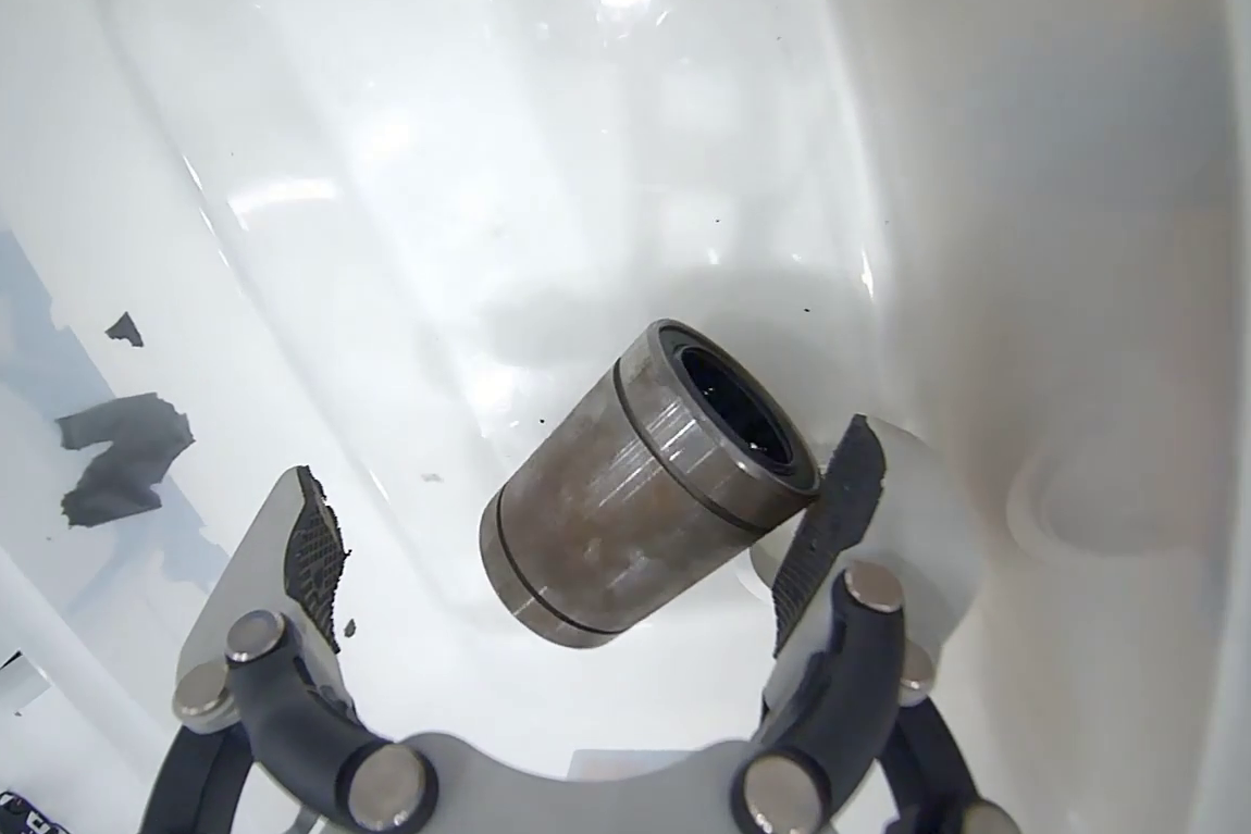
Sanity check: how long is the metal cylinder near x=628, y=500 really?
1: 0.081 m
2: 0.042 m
1: 0.081 m
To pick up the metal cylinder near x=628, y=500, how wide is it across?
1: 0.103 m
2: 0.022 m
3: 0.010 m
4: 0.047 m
4: 0.047 m
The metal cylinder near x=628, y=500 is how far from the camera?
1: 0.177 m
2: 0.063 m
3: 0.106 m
3: 0.106 m
